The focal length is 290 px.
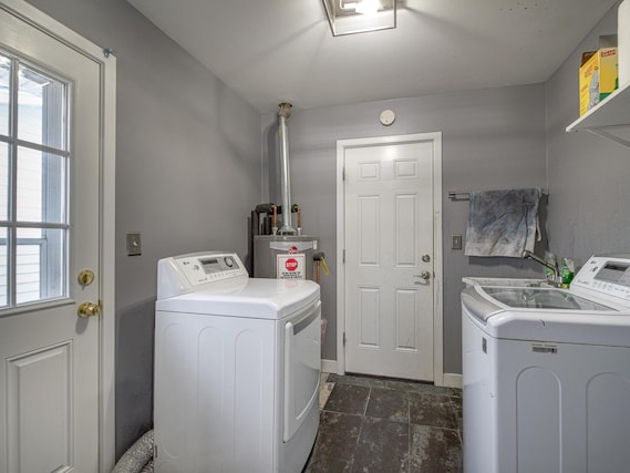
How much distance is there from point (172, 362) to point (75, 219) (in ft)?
2.47

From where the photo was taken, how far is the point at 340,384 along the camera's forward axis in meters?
2.38

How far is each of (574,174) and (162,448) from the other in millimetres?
2790

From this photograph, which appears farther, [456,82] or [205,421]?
[456,82]

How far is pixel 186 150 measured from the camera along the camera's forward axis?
1.86m

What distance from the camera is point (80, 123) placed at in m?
1.26

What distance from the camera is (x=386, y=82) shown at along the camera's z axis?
2.18 m

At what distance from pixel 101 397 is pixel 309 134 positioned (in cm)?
234

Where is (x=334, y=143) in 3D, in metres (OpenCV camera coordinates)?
(0.18, -0.85, 2.60)

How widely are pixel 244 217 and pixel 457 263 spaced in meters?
1.83

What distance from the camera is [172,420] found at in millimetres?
1341

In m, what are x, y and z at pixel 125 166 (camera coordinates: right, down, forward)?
(-0.95, -0.35, 1.46)

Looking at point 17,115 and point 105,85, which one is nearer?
point 17,115

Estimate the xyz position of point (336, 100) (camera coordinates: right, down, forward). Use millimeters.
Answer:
(186, -1184, 2485)

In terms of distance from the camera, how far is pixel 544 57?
6.02ft

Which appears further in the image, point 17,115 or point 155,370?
point 155,370

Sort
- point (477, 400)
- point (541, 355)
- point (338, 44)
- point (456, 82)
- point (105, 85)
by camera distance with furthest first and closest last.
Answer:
1. point (456, 82)
2. point (338, 44)
3. point (105, 85)
4. point (477, 400)
5. point (541, 355)

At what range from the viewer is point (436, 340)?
2.34 meters

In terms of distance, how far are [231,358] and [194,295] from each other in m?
0.35

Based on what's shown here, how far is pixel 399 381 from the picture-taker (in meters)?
2.42

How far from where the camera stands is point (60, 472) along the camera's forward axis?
118 cm

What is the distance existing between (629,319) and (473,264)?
1.42 m

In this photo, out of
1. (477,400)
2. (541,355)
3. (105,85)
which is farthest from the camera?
(105,85)
